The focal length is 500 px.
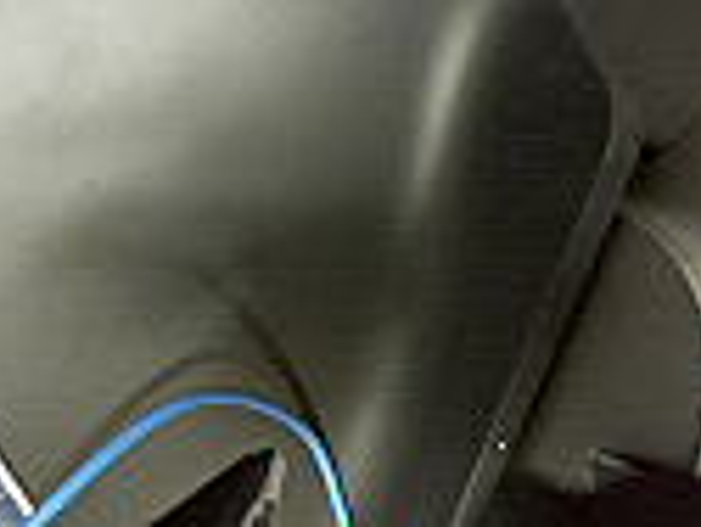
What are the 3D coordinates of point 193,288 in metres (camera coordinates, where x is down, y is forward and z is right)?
(0.008, 0.148, -0.047)

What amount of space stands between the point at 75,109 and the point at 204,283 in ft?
0.186

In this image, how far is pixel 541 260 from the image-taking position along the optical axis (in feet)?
0.455

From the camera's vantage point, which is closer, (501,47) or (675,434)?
(675,434)

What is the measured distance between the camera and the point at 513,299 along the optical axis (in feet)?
0.475

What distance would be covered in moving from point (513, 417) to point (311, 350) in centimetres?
6.5

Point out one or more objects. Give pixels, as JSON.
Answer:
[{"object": "blue cable", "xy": [210, 400]}]

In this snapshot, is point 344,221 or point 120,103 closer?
point 120,103

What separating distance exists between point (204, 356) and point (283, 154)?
0.066 m

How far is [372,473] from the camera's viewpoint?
0.175 m

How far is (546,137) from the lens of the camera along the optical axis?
0.139 meters

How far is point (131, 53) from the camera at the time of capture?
5.17 inches

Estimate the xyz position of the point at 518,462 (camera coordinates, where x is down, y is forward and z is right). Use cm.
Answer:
(6.4, 15.9, 5.4)

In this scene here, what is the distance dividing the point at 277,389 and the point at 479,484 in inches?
2.77

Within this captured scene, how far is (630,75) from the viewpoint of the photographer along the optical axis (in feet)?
0.445

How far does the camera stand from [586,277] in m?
0.143

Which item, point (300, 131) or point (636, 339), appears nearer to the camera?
point (636, 339)

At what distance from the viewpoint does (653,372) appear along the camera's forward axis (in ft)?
0.394
